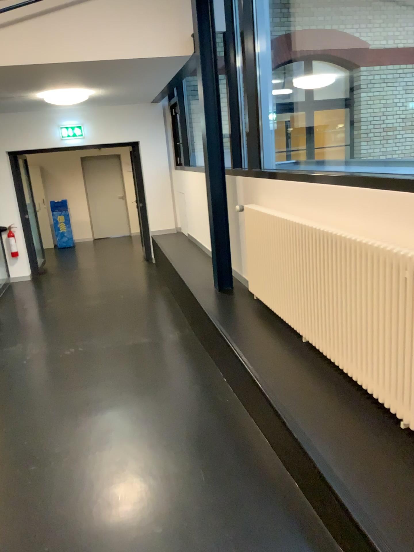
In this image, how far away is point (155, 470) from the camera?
7.95 feet

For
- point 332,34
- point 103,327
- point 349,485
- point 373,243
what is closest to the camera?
point 349,485

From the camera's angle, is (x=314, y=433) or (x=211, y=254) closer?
(x=314, y=433)

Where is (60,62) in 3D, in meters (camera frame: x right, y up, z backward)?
(-1.23, 1.75, -3.89)

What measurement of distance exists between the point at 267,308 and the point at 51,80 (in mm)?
3064

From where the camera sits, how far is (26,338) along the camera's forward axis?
15.9 feet

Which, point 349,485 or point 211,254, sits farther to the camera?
point 211,254

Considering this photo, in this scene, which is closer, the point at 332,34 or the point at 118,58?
the point at 118,58

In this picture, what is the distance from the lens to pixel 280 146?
168 inches

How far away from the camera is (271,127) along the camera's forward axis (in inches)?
156

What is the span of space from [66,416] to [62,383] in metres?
0.59

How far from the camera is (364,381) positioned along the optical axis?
2213mm

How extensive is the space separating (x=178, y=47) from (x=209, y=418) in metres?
3.14

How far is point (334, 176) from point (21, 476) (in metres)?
2.35

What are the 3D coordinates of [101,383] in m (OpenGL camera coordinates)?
(-0.82, -0.89, -3.61)

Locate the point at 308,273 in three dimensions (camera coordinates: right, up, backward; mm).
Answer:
(602, -23, -2711)

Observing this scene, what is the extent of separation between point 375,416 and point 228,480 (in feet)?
2.56

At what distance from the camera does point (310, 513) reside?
1.97 meters

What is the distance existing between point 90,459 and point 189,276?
252cm

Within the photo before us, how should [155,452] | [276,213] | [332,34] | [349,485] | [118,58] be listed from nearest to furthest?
1. [349,485]
2. [155,452]
3. [276,213]
4. [118,58]
5. [332,34]

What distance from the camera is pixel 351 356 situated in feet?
7.63

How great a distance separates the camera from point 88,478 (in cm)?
241

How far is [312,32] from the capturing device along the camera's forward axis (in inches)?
169
